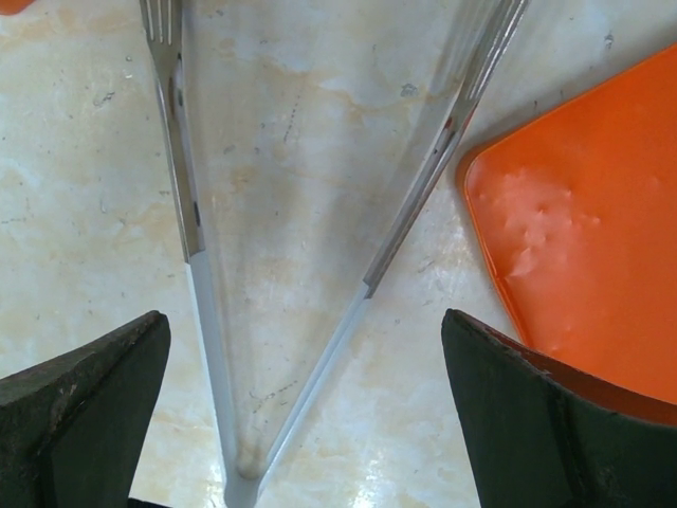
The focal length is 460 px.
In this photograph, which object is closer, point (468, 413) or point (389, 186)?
point (468, 413)

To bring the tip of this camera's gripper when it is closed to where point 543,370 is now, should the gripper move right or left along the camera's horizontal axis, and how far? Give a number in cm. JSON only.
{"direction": "right", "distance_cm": 5.3}

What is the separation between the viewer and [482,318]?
233mm

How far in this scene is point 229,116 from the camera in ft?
0.68

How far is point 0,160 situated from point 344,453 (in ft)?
0.77

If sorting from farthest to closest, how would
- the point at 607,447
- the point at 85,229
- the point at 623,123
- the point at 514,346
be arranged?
the point at 85,229 > the point at 623,123 > the point at 514,346 > the point at 607,447

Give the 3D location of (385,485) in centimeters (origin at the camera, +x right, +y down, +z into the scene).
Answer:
(2.7, 13.3, 26.4)

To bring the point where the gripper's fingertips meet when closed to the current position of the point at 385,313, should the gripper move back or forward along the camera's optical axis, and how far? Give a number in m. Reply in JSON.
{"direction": "forward", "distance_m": 0.085}

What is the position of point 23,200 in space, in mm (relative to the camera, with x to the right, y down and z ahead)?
(-158, -27, 220)

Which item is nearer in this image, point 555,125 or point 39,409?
point 39,409

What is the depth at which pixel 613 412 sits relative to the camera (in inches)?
2.87

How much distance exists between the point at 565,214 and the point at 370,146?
9.5 centimetres

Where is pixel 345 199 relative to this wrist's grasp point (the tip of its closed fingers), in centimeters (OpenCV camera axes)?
(1.4, -4.7, 6.9)

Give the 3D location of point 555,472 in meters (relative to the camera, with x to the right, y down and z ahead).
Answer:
(0.038, 0.039, 0.082)

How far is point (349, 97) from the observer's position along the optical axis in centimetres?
20.5

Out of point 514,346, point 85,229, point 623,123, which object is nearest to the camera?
point 514,346

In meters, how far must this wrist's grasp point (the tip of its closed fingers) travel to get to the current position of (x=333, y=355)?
0.10

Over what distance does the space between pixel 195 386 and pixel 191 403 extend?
11mm

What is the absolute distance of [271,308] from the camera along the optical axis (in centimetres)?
23.4

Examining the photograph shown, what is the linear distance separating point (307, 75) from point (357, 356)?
140 mm

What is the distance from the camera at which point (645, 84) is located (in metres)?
0.20

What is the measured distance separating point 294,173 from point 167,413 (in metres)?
0.15

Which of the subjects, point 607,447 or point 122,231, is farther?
point 122,231

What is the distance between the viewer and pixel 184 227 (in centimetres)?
22.3

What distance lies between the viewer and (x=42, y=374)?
8.9cm

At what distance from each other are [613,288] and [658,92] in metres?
0.09

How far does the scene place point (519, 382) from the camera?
0.314 ft
